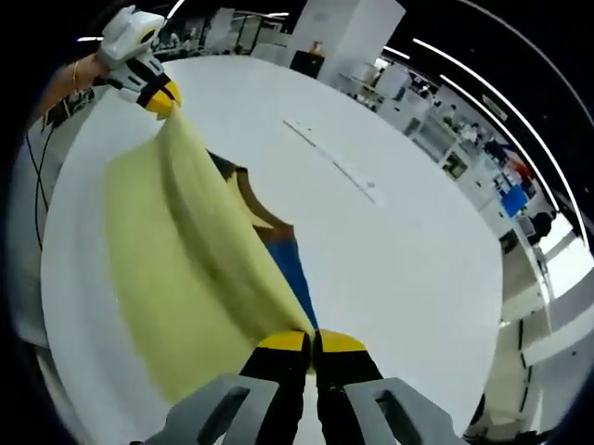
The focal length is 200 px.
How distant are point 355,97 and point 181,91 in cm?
264.6

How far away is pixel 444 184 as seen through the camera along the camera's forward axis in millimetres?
553

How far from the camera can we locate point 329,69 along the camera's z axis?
1923mm

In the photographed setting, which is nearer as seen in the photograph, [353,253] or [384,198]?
[353,253]

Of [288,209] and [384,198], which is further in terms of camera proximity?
[384,198]

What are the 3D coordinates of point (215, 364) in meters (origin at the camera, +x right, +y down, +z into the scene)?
(-0.077, 0.105, 0.126)

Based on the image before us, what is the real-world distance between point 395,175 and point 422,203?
0.304ft

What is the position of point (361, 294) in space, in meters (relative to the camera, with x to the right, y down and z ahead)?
(0.063, 0.066, 0.220)

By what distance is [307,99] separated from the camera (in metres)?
0.564

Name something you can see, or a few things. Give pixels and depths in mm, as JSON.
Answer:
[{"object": "yellow garment", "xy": [181, 255], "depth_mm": 158}, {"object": "strip", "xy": [334, 162], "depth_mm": 360}]

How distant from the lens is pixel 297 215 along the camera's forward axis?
256 mm

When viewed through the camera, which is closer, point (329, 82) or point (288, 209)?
point (288, 209)

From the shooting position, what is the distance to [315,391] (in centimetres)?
14.3

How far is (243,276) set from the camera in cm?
13.8

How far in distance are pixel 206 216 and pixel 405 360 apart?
26.5 cm

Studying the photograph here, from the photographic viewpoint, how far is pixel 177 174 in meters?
0.162

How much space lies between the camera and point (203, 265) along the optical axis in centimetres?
15.6

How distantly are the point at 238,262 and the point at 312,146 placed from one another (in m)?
0.318
